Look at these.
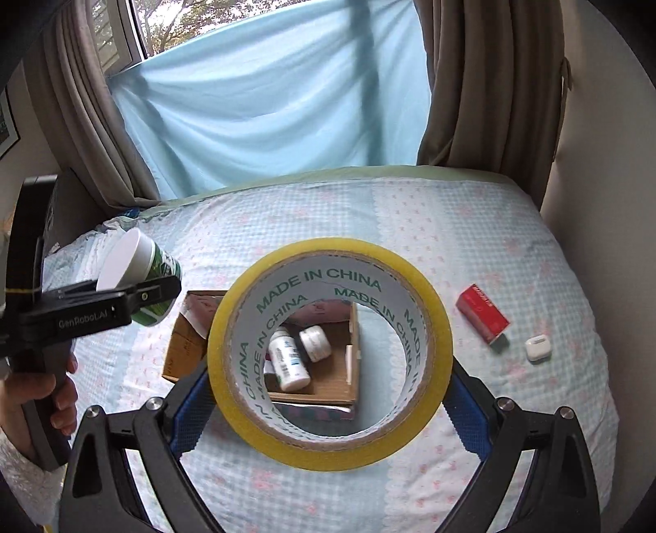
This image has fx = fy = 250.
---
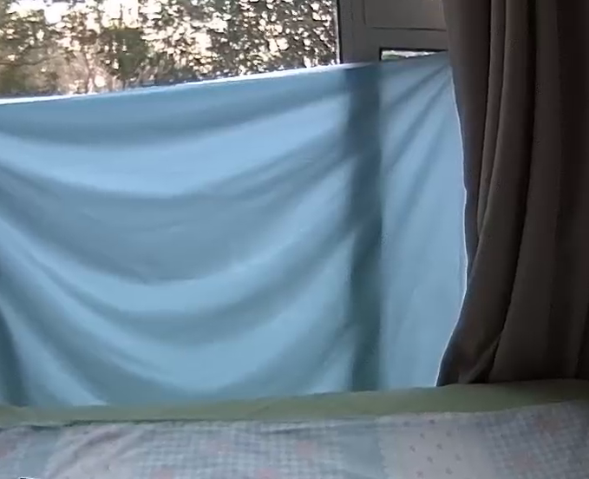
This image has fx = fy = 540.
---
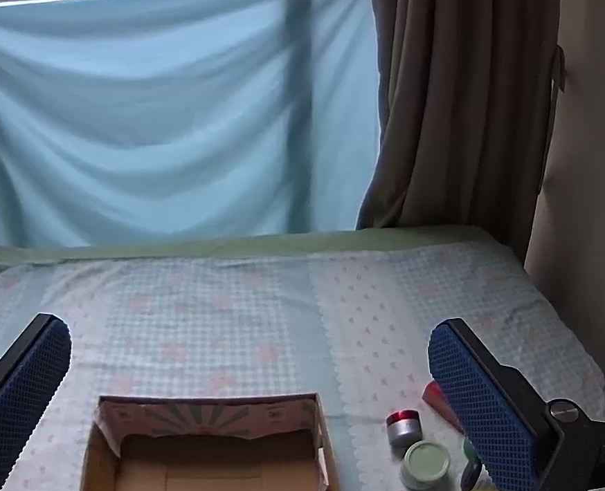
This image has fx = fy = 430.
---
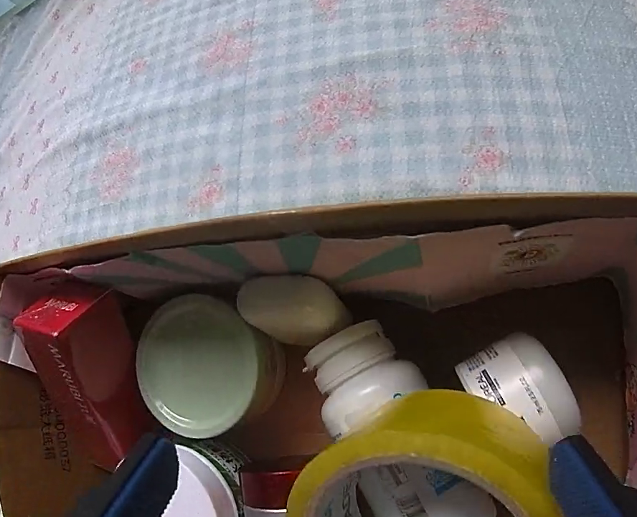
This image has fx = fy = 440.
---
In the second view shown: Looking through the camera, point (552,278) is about 94.0cm away.
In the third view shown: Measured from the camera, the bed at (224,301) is 85.8cm away.
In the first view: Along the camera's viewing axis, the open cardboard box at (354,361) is 31.5cm out.
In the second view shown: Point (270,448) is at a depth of 86.0cm.
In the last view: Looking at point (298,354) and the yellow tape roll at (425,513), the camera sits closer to the yellow tape roll at (425,513).
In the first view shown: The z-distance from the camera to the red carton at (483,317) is 36.8cm.
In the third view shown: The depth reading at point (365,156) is 121.2cm.
